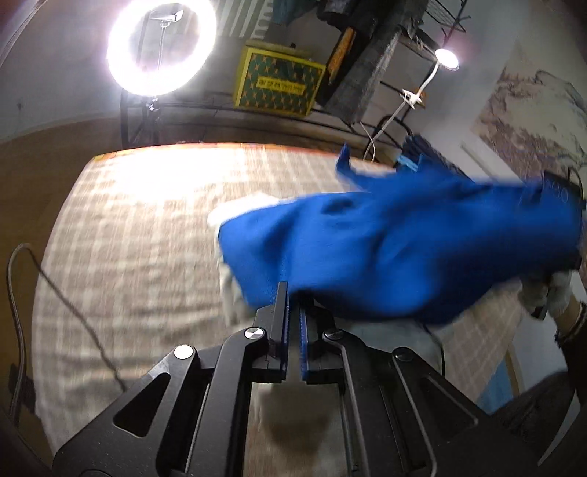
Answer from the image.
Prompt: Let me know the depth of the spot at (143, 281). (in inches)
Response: Approximately 9.0in.

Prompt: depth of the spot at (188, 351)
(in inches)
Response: Approximately 2.6in.

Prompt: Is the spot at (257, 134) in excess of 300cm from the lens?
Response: No.

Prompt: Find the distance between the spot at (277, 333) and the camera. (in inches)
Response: Approximately 3.3in.

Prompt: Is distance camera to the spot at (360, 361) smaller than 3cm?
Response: No.

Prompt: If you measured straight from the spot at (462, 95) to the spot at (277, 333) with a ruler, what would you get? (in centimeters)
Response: Approximately 182.2cm.

